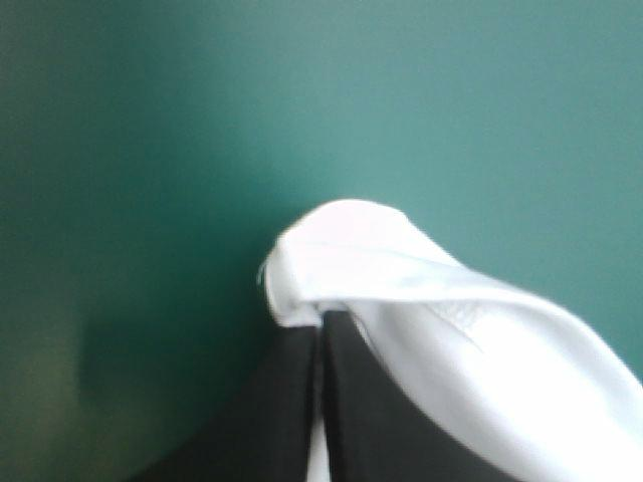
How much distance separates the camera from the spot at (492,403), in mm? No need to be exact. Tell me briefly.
124 millimeters or so.
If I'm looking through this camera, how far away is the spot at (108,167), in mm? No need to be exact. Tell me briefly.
Looks like 122 millimeters.
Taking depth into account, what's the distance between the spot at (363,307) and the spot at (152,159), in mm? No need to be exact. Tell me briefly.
Approximately 63 millimeters.
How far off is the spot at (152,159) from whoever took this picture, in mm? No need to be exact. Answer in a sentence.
It's roughly 123 millimeters from the lens.
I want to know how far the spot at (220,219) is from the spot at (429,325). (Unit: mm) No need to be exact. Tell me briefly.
About 58 millimeters, straight-line.
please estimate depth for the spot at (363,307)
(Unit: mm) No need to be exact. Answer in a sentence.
Its depth is about 120 millimeters.
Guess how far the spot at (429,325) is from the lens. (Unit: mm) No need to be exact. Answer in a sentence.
Its depth is about 122 millimeters.
